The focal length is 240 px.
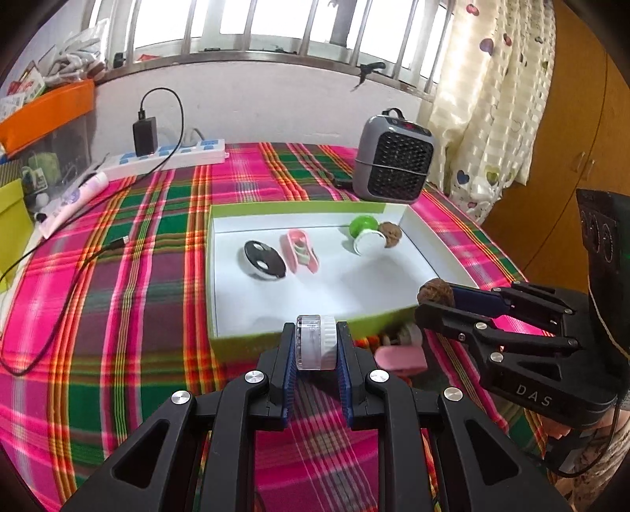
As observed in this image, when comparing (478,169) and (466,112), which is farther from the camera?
(478,169)

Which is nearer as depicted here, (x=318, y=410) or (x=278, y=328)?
(x=318, y=410)

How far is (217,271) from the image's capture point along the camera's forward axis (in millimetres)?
204

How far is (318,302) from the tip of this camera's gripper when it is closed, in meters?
0.072

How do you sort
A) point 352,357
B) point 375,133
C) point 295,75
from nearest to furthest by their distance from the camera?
point 352,357, point 375,133, point 295,75

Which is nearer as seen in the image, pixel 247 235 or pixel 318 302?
pixel 318 302

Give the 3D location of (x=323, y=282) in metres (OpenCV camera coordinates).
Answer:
(0.008, 0.013, 0.219)

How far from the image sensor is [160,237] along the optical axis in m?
0.221

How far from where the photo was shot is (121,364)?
0.413ft

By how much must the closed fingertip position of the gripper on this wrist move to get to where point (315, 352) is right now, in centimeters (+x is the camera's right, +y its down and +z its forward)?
(0.0, 0.2, -3.0)

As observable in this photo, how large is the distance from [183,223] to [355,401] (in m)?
0.256

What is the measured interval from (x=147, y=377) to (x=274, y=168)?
358mm

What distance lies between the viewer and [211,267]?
18.7 centimetres

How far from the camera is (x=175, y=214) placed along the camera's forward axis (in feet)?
0.833

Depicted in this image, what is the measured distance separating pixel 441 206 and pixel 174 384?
0.486m

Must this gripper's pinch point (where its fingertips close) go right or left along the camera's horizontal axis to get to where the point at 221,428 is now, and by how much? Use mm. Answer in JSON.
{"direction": "left", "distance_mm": 25}

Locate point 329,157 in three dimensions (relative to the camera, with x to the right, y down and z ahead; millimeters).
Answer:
(30, -230, 471)

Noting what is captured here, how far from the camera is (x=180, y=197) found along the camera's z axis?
280 mm

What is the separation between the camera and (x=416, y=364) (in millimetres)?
152

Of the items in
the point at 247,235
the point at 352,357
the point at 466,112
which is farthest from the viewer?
the point at 466,112

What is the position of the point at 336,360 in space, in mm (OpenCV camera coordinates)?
(10, 41, 102)

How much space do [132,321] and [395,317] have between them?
0.682ft

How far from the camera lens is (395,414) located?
0.057 m

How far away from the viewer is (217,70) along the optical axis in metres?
0.371

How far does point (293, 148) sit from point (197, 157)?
0.216 metres

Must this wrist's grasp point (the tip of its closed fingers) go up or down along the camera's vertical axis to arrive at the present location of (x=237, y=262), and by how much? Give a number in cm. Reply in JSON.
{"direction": "up", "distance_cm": 4.0}

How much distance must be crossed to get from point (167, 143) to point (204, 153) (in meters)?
0.213
